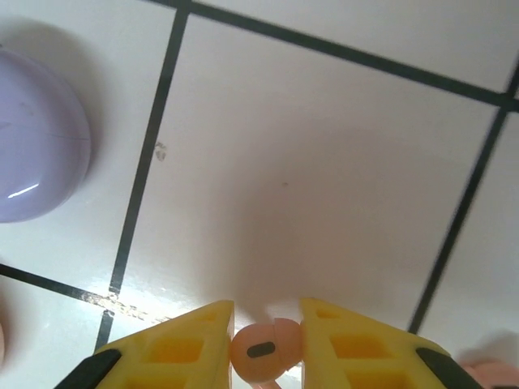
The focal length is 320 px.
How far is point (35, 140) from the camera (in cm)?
8.4
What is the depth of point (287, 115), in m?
0.097
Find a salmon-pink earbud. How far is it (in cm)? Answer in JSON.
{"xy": [263, 351], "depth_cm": 9.0}
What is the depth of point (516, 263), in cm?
10.0
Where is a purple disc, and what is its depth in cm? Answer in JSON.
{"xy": [32, 138], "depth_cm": 8.3}
